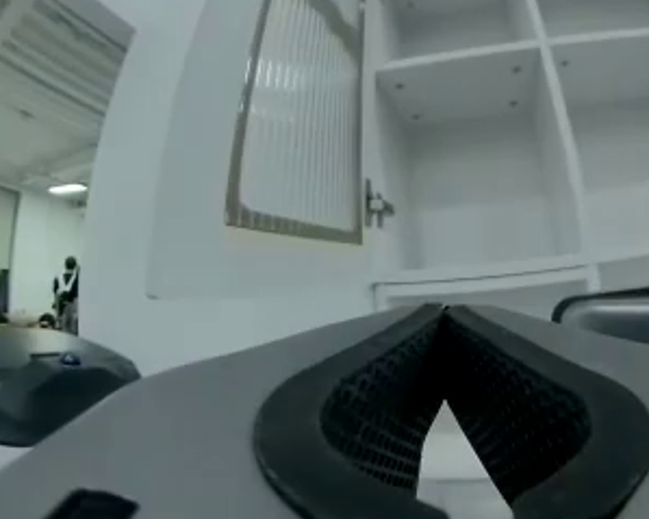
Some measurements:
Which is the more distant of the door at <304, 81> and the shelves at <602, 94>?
shelves
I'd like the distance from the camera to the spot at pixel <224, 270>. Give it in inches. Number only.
8.8
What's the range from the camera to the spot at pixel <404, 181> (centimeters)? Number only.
59.2
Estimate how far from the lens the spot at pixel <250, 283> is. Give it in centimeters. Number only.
24.3
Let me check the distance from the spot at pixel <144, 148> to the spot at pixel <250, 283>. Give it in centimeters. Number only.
110.7
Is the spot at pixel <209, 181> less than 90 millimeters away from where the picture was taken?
Nope
